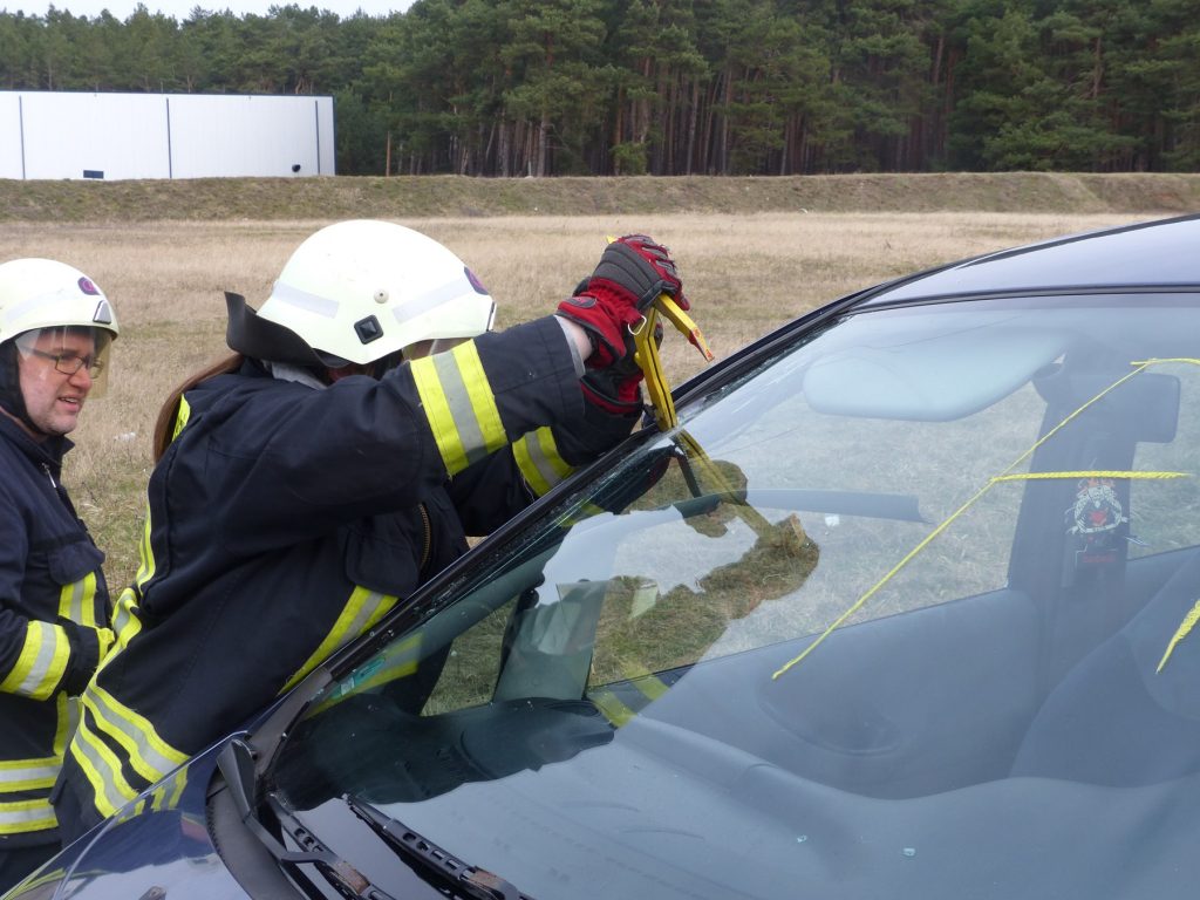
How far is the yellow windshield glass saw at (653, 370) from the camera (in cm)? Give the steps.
Edges: (648, 310), (667, 431)
Real span ≈ 19.7 cm
Span in the image = √((667 − 648)² + (431 − 310)²) = 122 px
Focal length ≈ 1220 px
Distance from the camera = focal length × real span ÷ span in the image = 1220 × 19.7 ÷ 122 = 197.0 cm
